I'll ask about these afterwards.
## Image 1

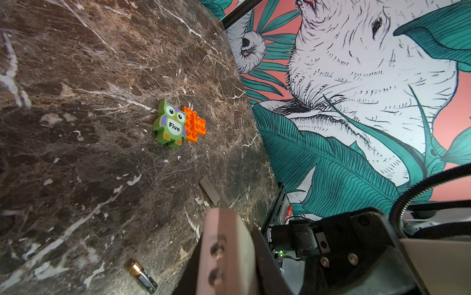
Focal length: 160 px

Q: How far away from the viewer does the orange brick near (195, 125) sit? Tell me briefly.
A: Approximately 32.9 centimeters.
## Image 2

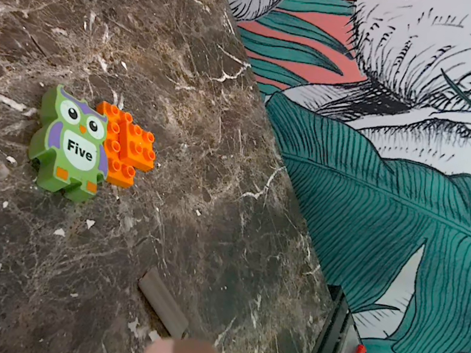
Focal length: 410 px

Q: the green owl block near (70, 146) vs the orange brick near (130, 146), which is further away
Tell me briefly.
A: I think the orange brick.
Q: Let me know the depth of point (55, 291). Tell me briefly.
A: 25.0 centimeters.
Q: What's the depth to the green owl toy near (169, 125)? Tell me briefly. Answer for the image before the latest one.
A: 27.5 centimeters, roughly.
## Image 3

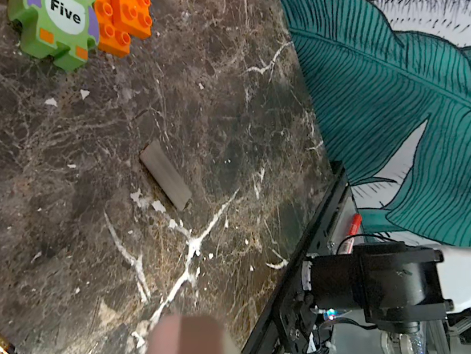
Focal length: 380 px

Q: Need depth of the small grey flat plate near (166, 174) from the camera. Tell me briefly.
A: I'd say 31.8 centimeters.
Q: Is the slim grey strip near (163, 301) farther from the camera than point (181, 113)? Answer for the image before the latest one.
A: nope
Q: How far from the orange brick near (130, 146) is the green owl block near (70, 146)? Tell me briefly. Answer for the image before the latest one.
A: Straight line: 6.2 centimeters.
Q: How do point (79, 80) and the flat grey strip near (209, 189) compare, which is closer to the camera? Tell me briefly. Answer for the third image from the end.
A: That would be point (79, 80).
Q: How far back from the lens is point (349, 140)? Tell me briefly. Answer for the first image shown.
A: I'd estimate 62.0 centimeters.
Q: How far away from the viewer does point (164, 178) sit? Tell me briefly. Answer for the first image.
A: The depth is 25.7 centimeters.
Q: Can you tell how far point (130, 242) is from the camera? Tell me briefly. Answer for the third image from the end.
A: Roughly 19.6 centimeters.
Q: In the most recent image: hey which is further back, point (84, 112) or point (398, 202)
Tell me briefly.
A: It's point (398, 202).
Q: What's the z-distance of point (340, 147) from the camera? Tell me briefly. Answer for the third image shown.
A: About 75.2 centimeters from the camera.
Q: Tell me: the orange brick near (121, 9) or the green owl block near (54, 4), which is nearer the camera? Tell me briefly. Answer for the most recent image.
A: It's the green owl block.
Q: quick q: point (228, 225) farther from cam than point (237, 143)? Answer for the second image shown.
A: nope
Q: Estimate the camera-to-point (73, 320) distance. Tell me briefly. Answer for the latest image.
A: About 22.8 centimeters from the camera.
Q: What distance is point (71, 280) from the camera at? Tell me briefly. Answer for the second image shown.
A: Roughly 26.2 centimeters.
